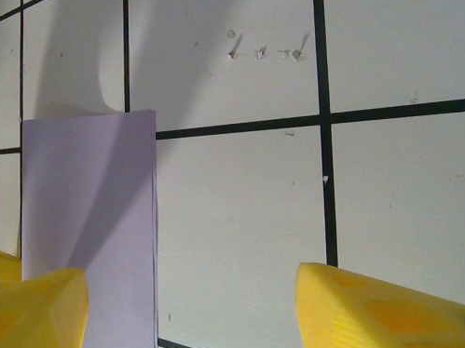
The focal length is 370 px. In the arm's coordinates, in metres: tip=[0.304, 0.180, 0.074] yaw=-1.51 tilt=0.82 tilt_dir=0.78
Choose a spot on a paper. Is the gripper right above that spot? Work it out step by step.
Paper: at (88, 202)
Spot straight below the gripper: (281, 251)
Gap right in the picture ≈ -0.111 m
Gap up in the picture ≈ 0.019 m
Picture right, in the arm's axes = (cos(yaw), sin(yaw)) = (cos(-1.51), sin(-1.51)) = (0.061, -0.998)
Picture up, in the arm's axes = (-sin(yaw), cos(yaw)) = (0.998, 0.061)
Move = gap right × picture right + gap up × picture up = -0.111 × (0.061, -0.998) + 0.019 × (0.998, 0.061) = (0.012, 0.112) m
Target = tip + move = (0.304, 0.180) + (0.012, 0.112) = (0.316, 0.292) m
Length of the move = √(0.012² + 0.112²) = 0.113 m
Lined up (within 0.02 m)? 0.113 ≥ 0.02, so no
